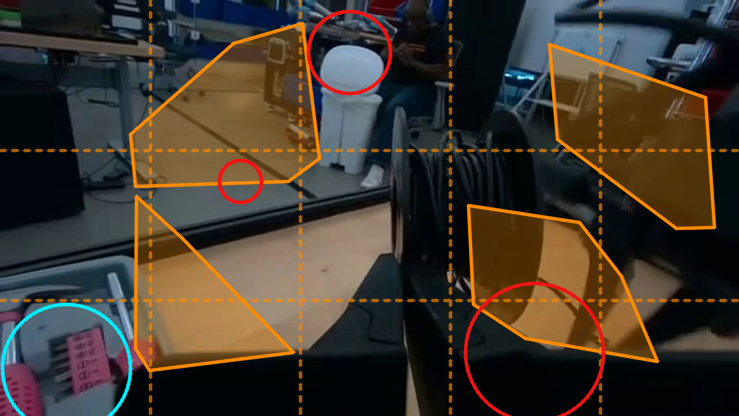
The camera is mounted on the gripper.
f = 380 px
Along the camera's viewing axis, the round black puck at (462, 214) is 0.119 m out.
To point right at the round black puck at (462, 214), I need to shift 0.019 m to the right and 0.014 m up.
